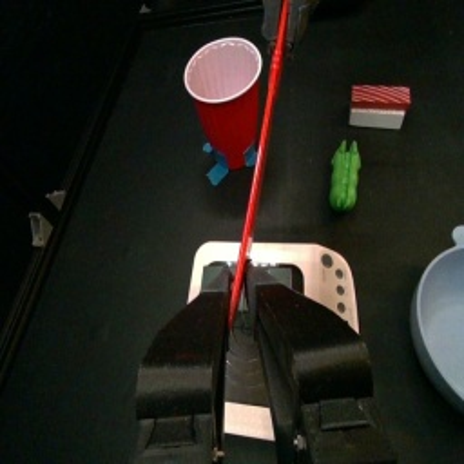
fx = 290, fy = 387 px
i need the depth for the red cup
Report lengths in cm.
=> approx. 40.8cm
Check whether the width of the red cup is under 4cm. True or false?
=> false
